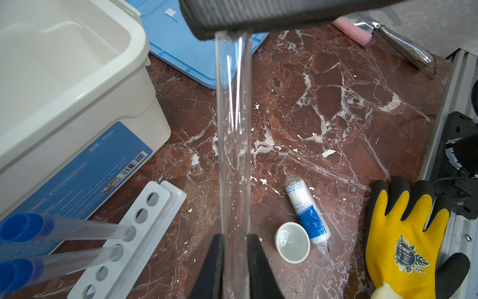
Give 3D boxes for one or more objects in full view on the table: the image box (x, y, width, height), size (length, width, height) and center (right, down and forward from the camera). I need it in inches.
1. small white cup: [274, 222, 36, 42], [1.7, 1.7, 1.4], [2.8, 4.8, 9.5] in

